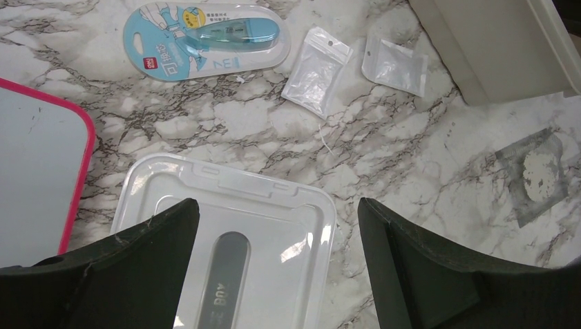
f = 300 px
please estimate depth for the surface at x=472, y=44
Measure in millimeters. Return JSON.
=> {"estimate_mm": 356}
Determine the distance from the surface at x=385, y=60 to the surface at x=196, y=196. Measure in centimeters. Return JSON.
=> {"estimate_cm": 27.9}
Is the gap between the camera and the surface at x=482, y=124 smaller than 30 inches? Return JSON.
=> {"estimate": true}
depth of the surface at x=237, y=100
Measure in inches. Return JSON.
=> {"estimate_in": 12.6}
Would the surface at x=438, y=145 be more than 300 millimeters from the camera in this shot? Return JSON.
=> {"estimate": true}
